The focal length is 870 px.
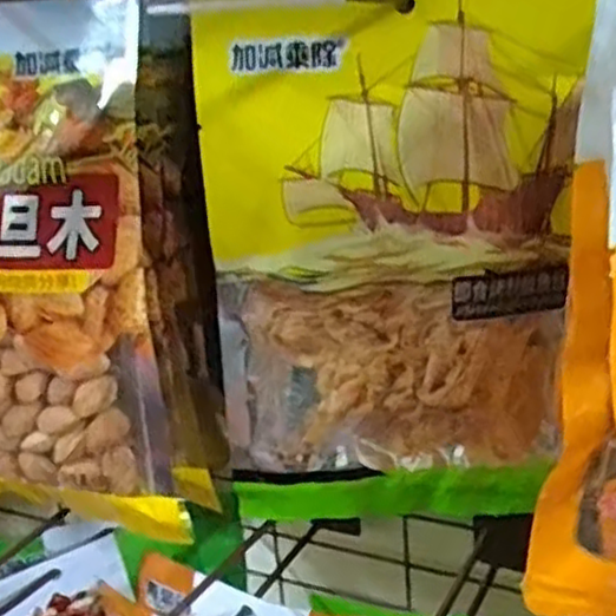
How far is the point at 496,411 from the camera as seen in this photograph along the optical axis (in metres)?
0.40

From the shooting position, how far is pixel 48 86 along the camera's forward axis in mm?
373

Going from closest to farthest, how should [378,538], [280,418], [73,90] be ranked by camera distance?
[73,90] → [280,418] → [378,538]

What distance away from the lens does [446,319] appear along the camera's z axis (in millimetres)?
375

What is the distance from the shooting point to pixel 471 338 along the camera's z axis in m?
0.38

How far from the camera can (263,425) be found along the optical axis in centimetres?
40.9

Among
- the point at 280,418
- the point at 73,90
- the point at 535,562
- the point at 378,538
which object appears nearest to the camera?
the point at 535,562

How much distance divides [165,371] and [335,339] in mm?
87

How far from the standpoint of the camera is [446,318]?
37.5cm

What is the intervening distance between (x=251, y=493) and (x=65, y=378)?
10.4cm

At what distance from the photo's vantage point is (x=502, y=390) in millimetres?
393

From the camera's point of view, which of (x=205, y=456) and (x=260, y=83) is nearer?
(x=260, y=83)

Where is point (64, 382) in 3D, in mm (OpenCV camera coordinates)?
(-110, 34, 396)

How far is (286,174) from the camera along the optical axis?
14.07 inches

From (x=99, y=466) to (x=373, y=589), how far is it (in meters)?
0.27

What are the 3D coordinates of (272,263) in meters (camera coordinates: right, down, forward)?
(-0.015, -0.019, 0.375)

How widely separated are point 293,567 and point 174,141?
0.32 m

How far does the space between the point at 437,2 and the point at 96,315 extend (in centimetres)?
19.1

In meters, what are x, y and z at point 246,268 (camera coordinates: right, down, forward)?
(-0.027, -0.017, 0.376)

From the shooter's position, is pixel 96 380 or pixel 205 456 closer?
pixel 96 380

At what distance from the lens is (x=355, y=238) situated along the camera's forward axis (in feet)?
1.20

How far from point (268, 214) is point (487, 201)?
0.09 meters
